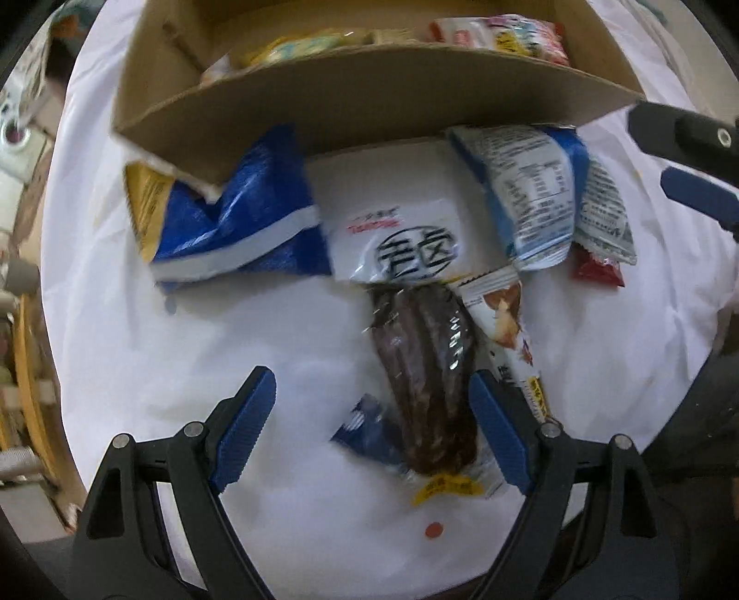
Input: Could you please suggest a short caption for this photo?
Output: Packaged snacks beside a cardboard box
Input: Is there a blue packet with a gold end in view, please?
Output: Yes, there is.
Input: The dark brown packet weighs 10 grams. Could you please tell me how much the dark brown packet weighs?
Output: The dark brown packet weighs 10 grams.
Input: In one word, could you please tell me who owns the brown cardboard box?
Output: Unknown
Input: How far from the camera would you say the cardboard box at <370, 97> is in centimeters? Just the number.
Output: 10.2
